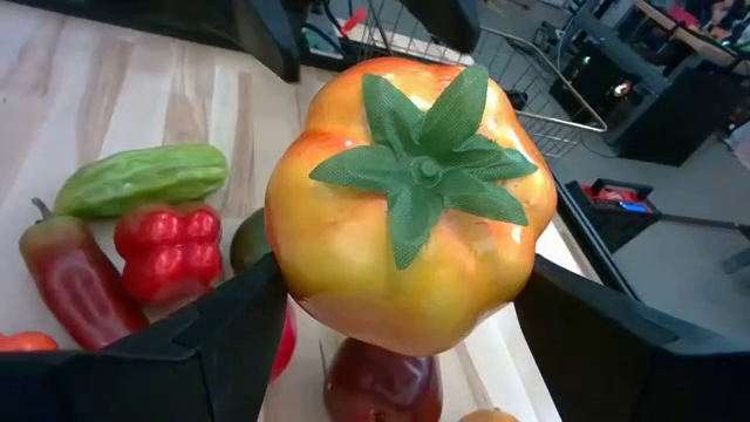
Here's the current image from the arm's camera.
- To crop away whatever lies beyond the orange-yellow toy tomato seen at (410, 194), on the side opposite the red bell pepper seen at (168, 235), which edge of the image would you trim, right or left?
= right
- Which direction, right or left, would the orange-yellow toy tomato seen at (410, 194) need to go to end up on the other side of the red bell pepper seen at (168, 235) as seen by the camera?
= left
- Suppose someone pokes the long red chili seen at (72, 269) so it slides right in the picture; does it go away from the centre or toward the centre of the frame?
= toward the centre
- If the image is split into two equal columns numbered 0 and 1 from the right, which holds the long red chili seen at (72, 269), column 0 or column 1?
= column 1
